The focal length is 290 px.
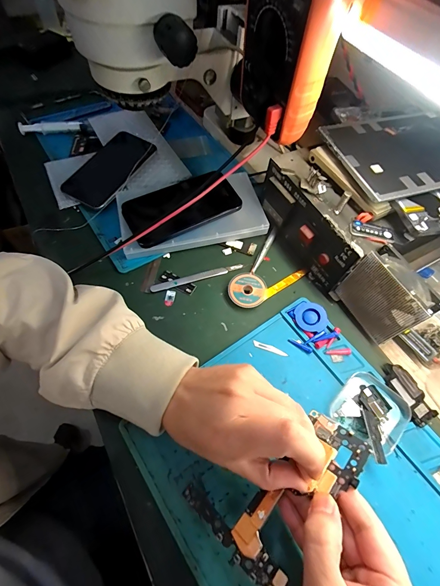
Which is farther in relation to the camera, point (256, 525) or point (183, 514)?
point (183, 514)

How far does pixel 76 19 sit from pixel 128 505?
1.423 ft

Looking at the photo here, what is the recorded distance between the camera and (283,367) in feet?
1.04

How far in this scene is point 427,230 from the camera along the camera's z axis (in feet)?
0.93

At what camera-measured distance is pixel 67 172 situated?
1.357 feet

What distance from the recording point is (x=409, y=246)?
40.8cm

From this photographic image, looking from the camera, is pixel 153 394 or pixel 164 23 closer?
pixel 153 394

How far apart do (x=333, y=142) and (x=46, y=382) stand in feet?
1.23

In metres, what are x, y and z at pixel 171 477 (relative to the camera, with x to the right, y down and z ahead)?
(-0.043, 0.163, 0.257)

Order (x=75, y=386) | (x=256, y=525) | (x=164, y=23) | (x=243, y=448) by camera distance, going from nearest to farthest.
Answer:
(x=243, y=448), (x=256, y=525), (x=75, y=386), (x=164, y=23)

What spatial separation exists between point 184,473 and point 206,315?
15.8 cm

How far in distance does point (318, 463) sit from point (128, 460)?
17.6 cm

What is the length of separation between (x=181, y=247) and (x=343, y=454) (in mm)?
278

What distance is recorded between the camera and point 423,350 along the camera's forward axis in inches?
12.77

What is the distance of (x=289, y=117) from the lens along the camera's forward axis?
10.35 inches

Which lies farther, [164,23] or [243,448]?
[164,23]

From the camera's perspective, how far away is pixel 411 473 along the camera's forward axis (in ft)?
0.90

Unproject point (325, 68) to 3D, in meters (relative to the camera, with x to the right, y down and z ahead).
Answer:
(0.086, -0.183, 0.237)

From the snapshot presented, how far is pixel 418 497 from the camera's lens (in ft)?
0.88

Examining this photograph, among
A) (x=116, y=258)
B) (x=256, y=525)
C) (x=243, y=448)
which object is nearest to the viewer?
(x=243, y=448)

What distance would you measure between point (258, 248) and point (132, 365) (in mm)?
227

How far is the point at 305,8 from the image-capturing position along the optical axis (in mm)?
196

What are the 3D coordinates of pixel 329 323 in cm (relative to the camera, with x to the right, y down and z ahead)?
(12.4, 3.5, 33.0)
